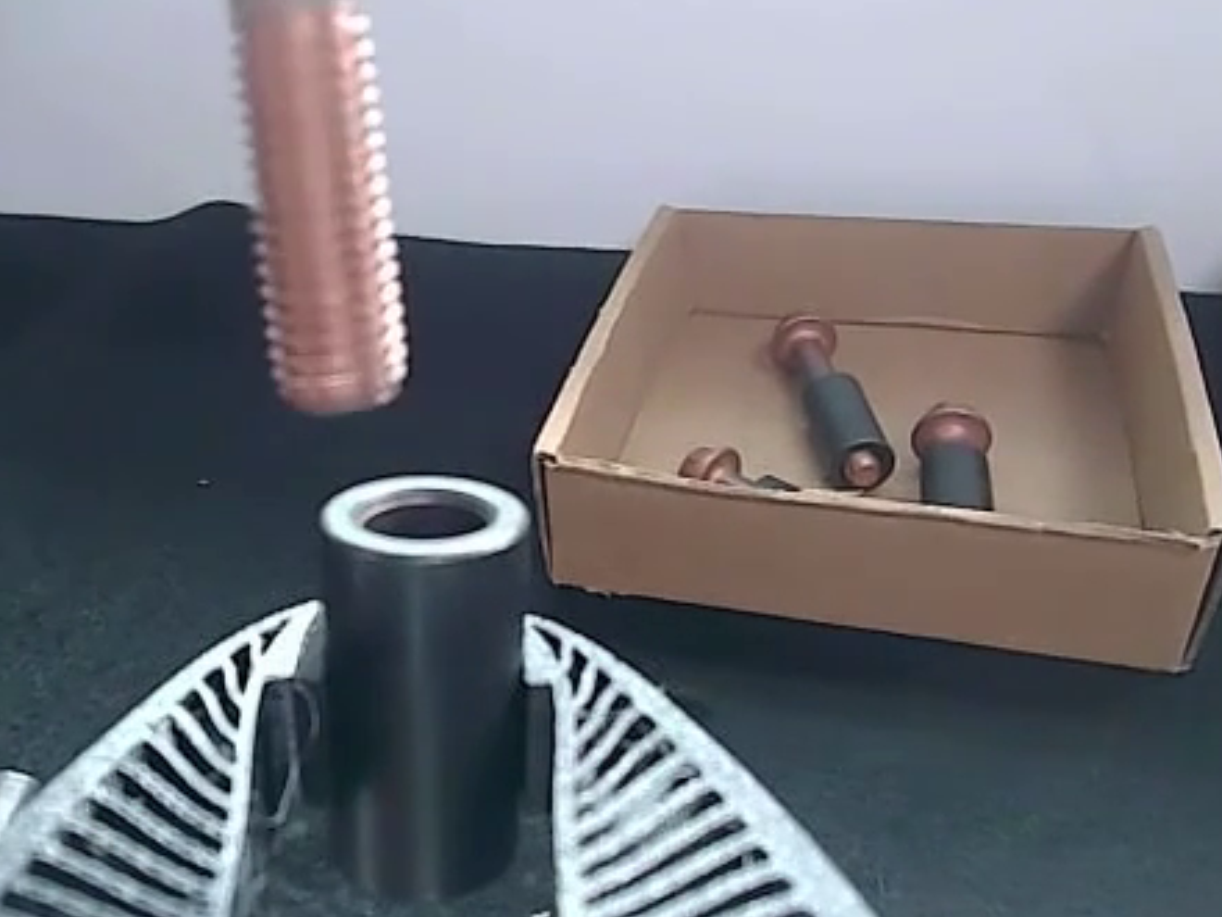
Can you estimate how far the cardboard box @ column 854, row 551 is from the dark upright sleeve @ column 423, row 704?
roughly 0.195 m
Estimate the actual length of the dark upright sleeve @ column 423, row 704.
roughly 0.041 m
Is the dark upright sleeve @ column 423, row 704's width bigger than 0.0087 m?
yep
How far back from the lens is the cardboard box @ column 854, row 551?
roughly 0.287 m
